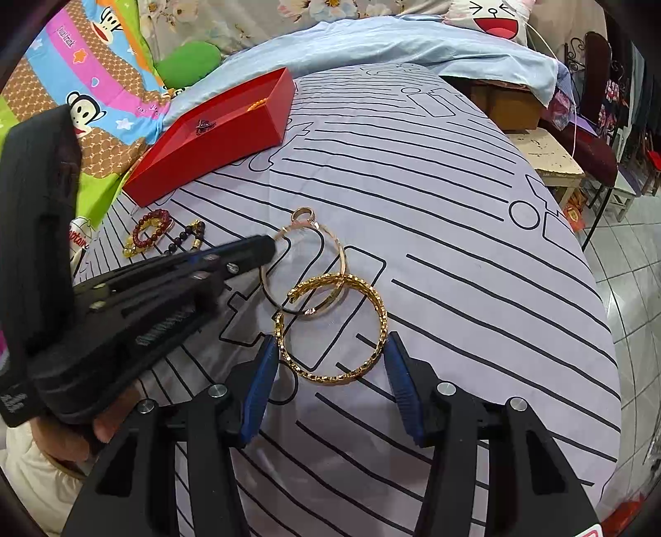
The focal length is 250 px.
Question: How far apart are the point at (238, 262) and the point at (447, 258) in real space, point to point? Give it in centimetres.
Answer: 11.6 centimetres.

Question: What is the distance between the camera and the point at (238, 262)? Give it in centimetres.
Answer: 13.1 centimetres.

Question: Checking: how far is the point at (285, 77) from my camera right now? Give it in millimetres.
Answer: 295 millimetres.

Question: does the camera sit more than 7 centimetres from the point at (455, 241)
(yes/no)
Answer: Yes.

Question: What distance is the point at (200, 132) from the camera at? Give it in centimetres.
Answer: 36.7 centimetres.

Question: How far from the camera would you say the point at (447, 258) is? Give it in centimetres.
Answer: 13.6 centimetres.

